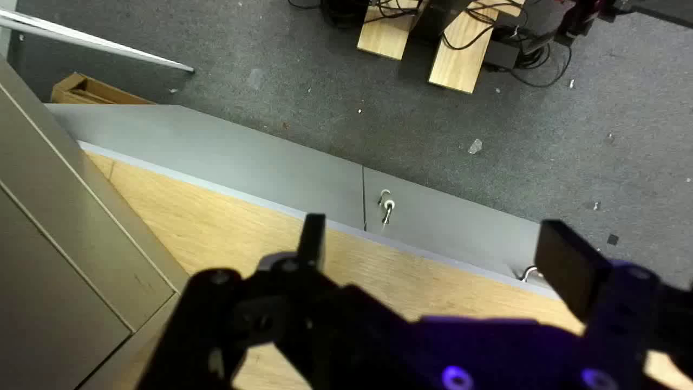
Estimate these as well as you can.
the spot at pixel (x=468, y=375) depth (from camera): 7.0 centimeters.
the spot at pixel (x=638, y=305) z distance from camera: 9.4 centimeters.
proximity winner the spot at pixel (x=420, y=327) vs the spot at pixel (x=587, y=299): The spot at pixel (x=420, y=327).
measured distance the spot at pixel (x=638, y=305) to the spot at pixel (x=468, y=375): 5.3 centimeters.
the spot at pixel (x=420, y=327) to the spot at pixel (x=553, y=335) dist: 3.4 centimeters.
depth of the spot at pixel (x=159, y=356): 8.1 centimeters.
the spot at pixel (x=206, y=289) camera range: 10.2 centimeters.
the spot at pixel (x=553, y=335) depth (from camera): 9.2 centimeters.
